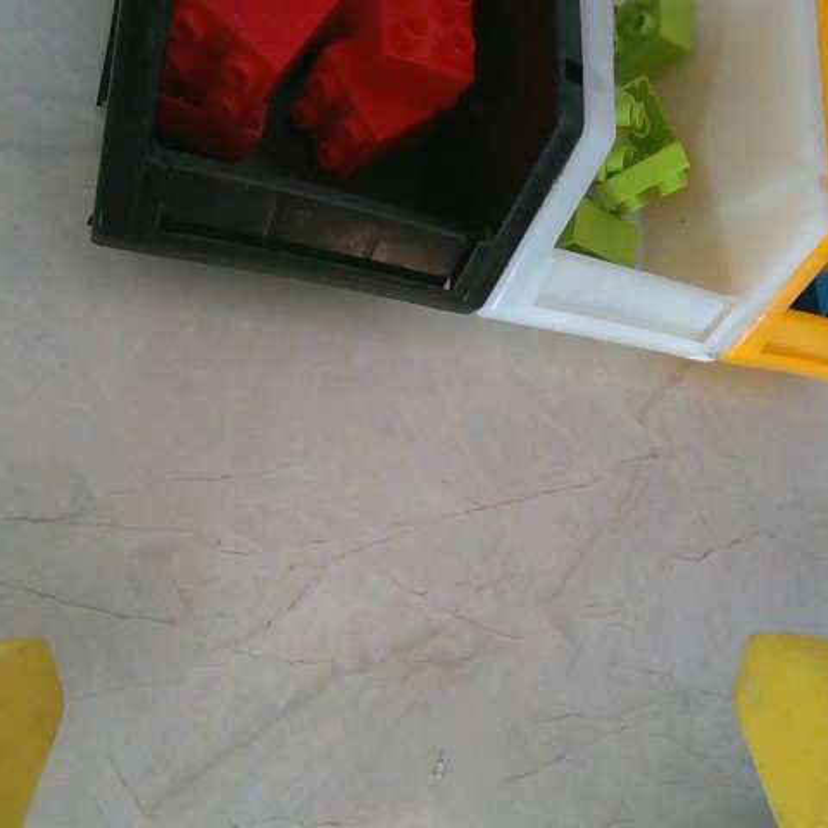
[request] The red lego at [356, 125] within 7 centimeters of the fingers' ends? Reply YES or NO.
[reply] NO
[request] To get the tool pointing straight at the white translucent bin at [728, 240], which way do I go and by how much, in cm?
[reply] 13 centimeters right and 2 centimeters up
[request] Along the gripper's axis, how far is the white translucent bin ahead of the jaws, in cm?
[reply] About 20 centimeters
